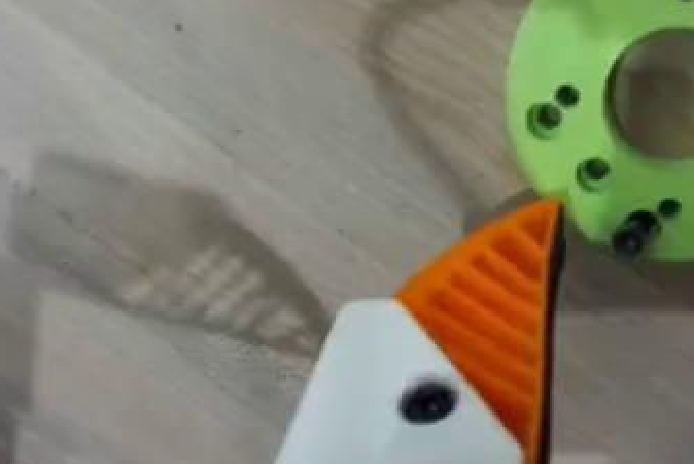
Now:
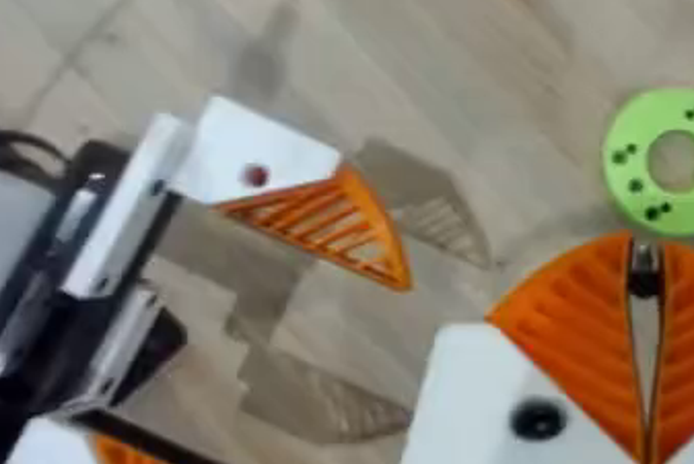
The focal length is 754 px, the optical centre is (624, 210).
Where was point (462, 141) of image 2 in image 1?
[222, 126]
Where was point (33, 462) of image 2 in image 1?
out of view
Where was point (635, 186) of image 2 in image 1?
[591, 173]
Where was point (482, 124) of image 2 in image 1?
[253, 84]
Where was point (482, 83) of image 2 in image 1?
out of view
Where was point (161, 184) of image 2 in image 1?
out of view
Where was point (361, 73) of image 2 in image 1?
out of view
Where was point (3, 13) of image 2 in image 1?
out of view
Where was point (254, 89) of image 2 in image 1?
out of view
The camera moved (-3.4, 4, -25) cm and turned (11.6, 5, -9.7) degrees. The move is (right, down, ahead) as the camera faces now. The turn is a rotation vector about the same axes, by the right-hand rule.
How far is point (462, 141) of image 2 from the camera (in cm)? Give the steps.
Match in image 1: (222, 126)
Lens distortion: small
With the camera's turn undone = (222, 126) rotated by (-11.6, -5, 9.7) degrees = (147, 203)
Disparity in x = 147 - 462 = -315 px
Pixels from centre = 147 - 624 = -477 px
Depth = (focal length * move right - pixels from centre * move ahead) / disparity = (754 * (-3.4) - (-477) * (-25)) / (-315) = (-2563.6 - 11925) / (-315) = -14488.6 / (-315) = 46.0 cm
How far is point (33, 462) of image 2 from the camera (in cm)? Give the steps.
Match in image 1: out of view, so can't triangulate
Depth ~ 27.4 cm
